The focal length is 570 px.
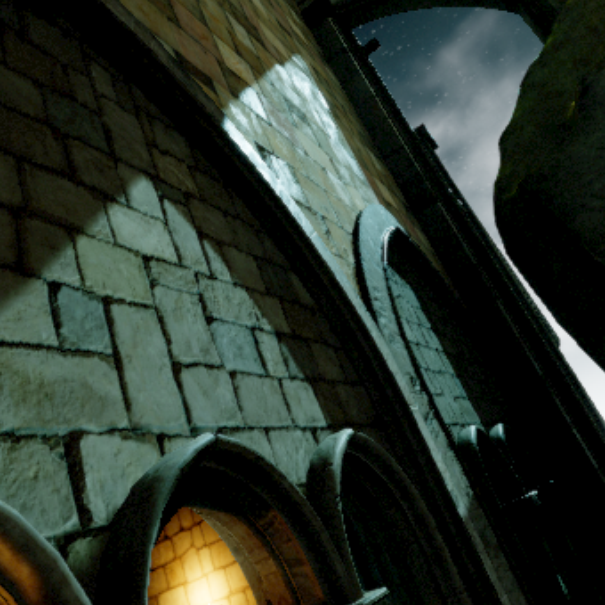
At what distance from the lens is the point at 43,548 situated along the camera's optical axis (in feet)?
3.55

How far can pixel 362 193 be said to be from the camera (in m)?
5.81

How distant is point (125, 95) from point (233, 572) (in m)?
7.86

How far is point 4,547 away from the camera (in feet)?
3.47

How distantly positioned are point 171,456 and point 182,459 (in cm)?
5

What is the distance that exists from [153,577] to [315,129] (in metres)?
7.67

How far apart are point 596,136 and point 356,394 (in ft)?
13.3

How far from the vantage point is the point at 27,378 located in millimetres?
1387

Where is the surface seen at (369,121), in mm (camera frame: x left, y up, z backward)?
(-1011, 2808, -8656)

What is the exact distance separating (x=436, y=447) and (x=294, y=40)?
6.09 metres

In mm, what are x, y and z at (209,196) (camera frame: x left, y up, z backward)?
(474, 539, -2804)

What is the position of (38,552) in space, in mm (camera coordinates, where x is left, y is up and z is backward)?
(495, -462, -1073)

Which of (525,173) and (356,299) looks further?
(525,173)

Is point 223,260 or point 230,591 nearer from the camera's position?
point 223,260

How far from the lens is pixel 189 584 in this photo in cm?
905

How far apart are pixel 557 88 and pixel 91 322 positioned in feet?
21.7

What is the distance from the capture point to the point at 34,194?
1729mm

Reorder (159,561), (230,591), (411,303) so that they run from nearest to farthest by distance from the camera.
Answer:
(411,303)
(230,591)
(159,561)

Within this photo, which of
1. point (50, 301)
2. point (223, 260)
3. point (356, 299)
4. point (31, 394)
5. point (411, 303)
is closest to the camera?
point (31, 394)

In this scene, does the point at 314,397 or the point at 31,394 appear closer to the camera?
the point at 31,394

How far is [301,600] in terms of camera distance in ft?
6.10

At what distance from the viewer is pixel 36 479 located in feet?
4.20

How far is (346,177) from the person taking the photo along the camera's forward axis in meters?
5.57
